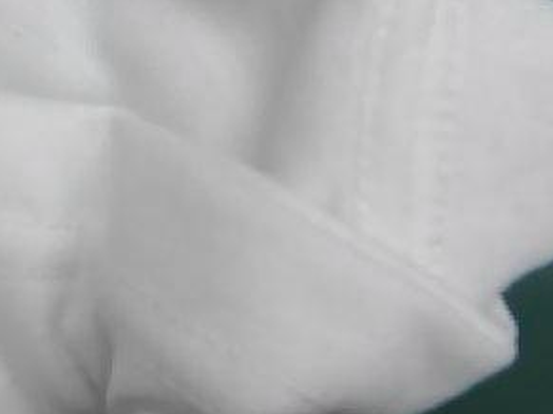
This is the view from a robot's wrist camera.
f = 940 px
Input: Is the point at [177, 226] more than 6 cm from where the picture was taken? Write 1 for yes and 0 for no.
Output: 1
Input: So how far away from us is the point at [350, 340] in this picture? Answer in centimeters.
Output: 10.4 cm from the camera.
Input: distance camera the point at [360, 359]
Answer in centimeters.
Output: The camera is 10.4 cm from the point at [360, 359].
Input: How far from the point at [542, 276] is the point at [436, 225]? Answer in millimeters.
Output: About 32 mm.
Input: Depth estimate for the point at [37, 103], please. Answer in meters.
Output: I'd estimate 0.129 m.
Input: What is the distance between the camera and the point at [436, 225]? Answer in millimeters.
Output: About 116 mm from the camera.
